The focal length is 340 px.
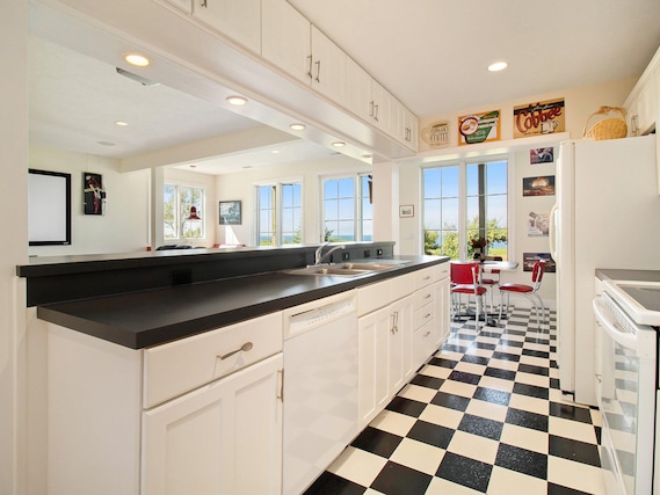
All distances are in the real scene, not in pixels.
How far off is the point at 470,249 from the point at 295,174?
148 inches

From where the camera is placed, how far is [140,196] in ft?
23.0

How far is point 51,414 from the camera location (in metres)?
1.14

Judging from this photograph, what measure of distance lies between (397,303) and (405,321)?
0.73 ft

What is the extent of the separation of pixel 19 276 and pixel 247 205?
7044mm

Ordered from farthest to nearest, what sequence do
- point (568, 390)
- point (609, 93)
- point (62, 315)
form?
1. point (609, 93)
2. point (568, 390)
3. point (62, 315)

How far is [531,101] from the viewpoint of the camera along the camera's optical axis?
11.3 feet

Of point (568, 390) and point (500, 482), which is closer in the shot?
point (500, 482)

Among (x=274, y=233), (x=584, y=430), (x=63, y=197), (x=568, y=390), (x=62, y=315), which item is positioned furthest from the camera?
(x=274, y=233)

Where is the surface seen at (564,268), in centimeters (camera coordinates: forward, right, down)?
(236, 164, 15)

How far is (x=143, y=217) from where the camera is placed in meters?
6.99

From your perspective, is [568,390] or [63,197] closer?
[568,390]

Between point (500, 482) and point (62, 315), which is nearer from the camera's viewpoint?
point (62, 315)

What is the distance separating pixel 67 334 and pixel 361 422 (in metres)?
1.38

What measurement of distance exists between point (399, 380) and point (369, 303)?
75cm

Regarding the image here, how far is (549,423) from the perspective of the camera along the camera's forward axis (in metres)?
2.01

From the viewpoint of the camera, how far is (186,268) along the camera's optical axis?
1.66 meters

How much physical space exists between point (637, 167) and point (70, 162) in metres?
7.57

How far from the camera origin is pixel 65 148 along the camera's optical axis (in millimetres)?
5827

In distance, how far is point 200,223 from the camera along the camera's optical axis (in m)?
8.38

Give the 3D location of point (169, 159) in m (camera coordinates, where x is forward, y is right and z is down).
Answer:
(5.71, -2.66, -1.46)

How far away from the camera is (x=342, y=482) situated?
1.55 meters

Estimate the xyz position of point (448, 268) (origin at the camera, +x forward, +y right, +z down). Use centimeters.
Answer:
(340, 119, 21)
